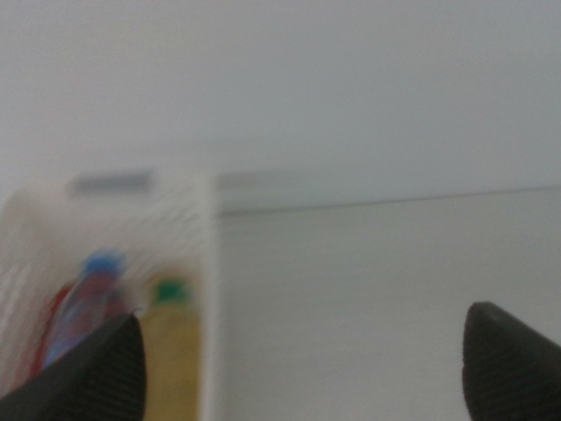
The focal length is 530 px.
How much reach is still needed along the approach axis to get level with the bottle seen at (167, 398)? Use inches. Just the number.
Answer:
9
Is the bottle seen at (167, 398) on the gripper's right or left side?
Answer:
left
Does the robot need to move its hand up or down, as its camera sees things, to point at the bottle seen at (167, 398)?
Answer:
down
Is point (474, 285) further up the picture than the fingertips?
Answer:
yes
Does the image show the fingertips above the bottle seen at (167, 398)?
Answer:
yes
